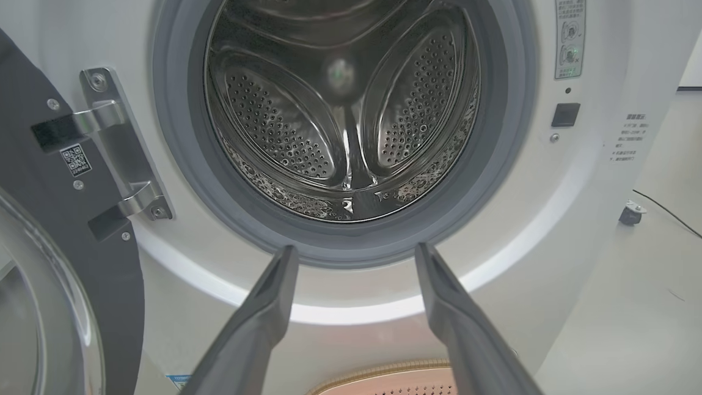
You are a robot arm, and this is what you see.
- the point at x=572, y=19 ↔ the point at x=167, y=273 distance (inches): 16.7
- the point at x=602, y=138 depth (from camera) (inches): 10.3
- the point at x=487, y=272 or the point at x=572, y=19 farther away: point at x=487, y=272
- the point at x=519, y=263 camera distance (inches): 12.6
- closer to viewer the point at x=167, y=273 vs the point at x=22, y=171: point at x=22, y=171
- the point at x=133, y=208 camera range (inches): 9.9
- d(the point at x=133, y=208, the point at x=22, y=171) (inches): 3.3
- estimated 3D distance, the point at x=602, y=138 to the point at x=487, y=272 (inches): 6.7
